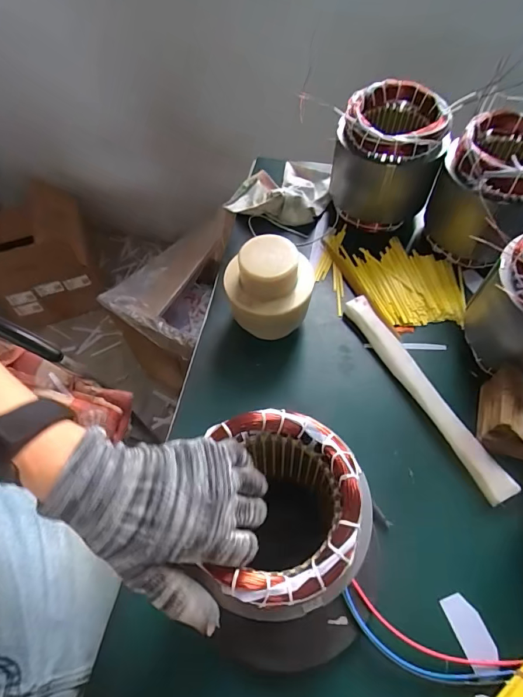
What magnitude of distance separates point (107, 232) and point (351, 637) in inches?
61.74

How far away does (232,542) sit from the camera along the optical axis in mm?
272

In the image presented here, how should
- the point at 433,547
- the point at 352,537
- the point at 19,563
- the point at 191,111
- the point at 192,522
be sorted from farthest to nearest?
the point at 191,111
the point at 433,547
the point at 19,563
the point at 352,537
the point at 192,522

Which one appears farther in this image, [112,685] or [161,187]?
[161,187]

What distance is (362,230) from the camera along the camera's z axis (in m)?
0.677

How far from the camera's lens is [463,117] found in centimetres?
55.4

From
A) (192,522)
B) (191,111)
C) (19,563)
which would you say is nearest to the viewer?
(192,522)

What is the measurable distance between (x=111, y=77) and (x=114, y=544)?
3.923 ft

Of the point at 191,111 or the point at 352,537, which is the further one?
the point at 191,111

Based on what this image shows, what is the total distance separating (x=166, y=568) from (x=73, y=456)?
0.092 m

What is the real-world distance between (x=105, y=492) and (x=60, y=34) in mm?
1219

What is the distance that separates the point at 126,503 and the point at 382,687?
31.5 cm

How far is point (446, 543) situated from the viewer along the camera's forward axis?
1.448 ft

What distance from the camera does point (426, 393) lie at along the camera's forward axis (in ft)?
1.671

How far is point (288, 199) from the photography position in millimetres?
682

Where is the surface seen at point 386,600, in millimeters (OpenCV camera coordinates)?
(124, 250, 410)

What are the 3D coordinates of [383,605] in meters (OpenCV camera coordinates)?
(0.120, 0.252, 0.407)

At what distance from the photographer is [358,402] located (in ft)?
1.732

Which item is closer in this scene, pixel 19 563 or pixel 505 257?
pixel 19 563

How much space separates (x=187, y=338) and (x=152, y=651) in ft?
2.073

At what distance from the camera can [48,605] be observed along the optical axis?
1.256 ft

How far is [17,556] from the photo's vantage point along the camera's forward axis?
0.372 meters

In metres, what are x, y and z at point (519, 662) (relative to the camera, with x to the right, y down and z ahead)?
(0.237, 0.289, 0.380)
